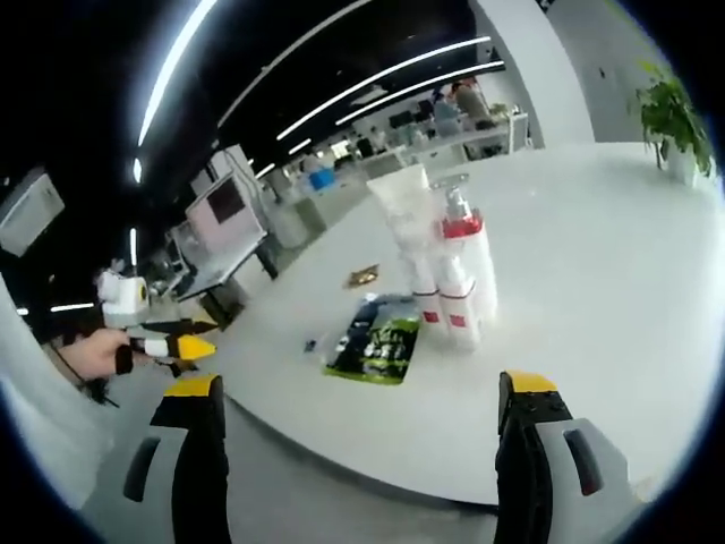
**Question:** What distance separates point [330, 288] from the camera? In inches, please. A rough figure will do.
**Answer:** roughly 20 in

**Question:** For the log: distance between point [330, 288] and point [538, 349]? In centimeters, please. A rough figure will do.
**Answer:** roughly 41 cm

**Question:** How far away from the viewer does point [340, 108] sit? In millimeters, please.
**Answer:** roughly 4033 mm

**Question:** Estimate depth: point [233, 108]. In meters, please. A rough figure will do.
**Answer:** roughly 2.75 m

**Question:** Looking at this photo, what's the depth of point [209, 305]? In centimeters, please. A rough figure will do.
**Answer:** roughly 149 cm

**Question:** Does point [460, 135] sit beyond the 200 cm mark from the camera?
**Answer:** yes

